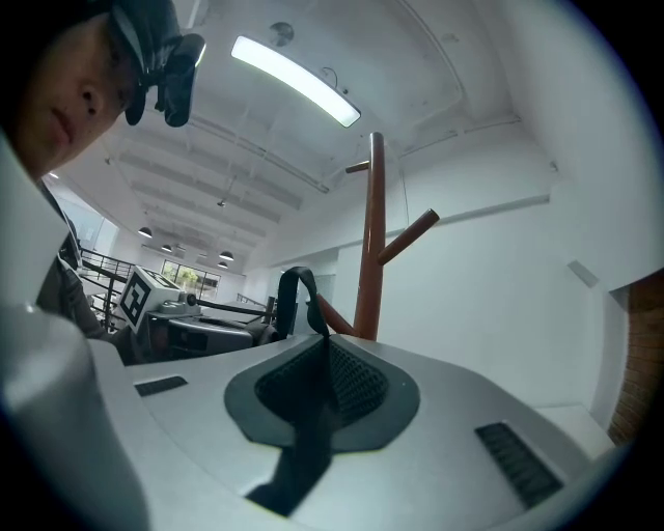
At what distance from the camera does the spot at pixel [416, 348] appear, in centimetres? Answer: approximately 107.2 cm
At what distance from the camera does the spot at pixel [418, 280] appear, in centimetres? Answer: approximately 123.2 cm
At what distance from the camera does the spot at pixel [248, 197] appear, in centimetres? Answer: approximately 358.5 cm
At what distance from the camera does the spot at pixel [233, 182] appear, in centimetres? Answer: approximately 294.2 cm
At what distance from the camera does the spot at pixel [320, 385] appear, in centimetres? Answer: approximately 9.4 cm
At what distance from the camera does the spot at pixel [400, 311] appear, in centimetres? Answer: approximately 128.4 cm
